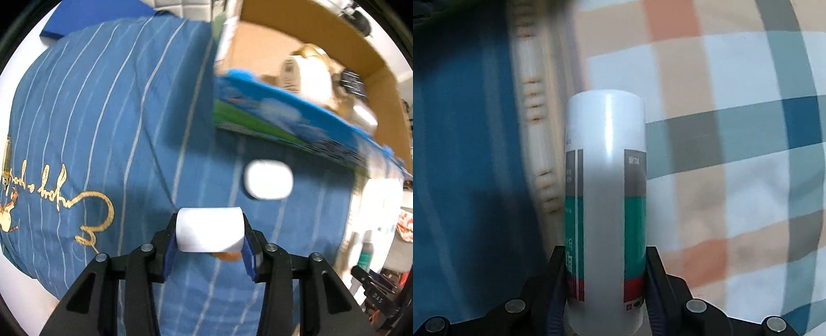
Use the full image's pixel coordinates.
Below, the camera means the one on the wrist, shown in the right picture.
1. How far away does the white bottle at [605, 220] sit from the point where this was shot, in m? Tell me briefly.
The camera sees the white bottle at [605, 220] at a depth of 0.095 metres.
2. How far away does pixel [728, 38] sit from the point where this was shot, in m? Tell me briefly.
The camera sees pixel [728, 38] at a depth of 0.127 metres.
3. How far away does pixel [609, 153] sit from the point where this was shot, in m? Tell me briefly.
The camera sees pixel [609, 153] at a depth of 0.097 metres.
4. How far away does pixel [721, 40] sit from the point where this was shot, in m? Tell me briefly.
The camera sees pixel [721, 40] at a depth of 0.128 metres.
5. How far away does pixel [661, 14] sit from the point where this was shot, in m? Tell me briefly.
The camera sees pixel [661, 14] at a depth of 0.128 metres.
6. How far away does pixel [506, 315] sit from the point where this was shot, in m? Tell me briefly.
The camera sees pixel [506, 315] at a depth of 0.067 metres.
